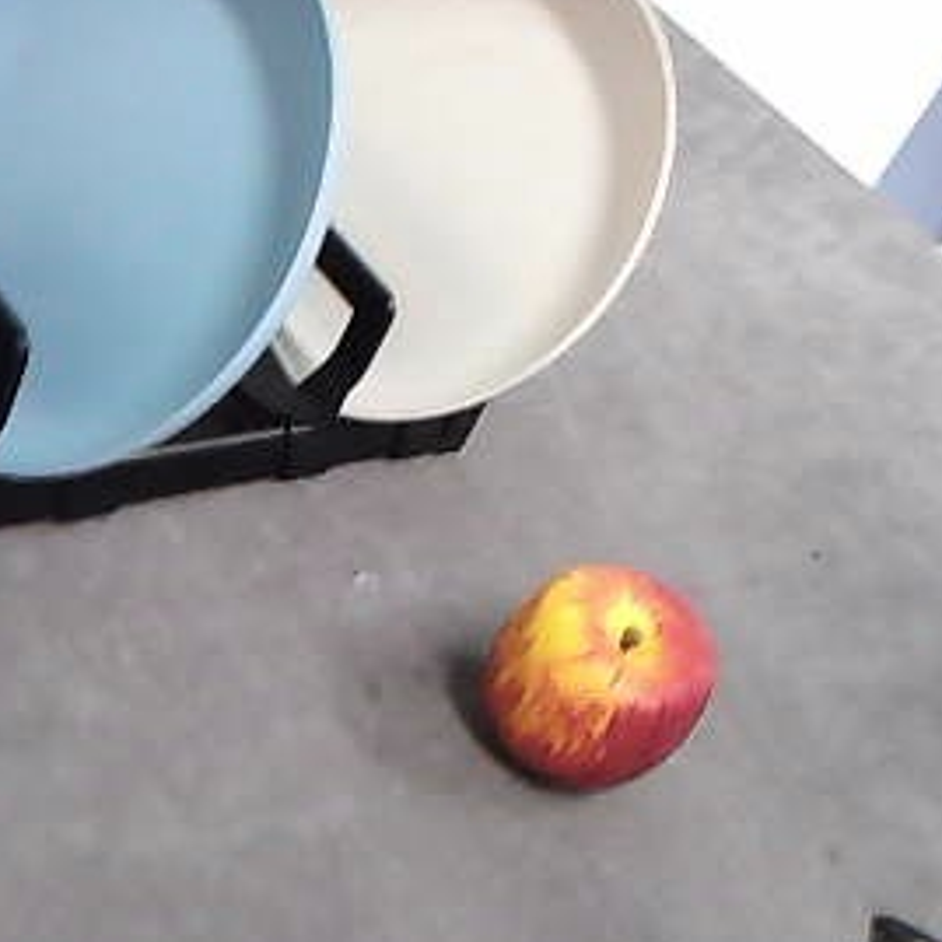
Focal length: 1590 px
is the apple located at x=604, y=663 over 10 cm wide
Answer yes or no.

No.

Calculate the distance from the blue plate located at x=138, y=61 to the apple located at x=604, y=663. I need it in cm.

~25.4 cm

